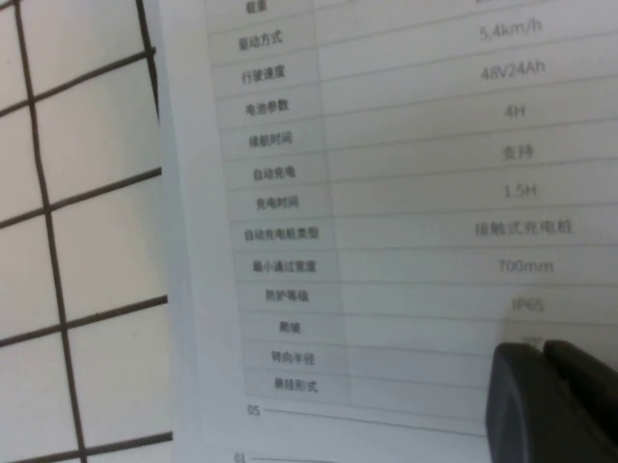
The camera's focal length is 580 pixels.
Q: I'm wondering how far pixel [248, 30] is from the printed table located at [386, 194].
1. 2.7 cm
2. 5.3 cm
A: 2
Q: Now determine: pixel [456, 376] or pixel [184, 174], which is farther from the camera?
1. pixel [456, 376]
2. pixel [184, 174]
A: 2
Q: Please determine whether pixel [355, 67] is closer to the camera than pixel [148, 367].
1. Yes
2. No
A: 1
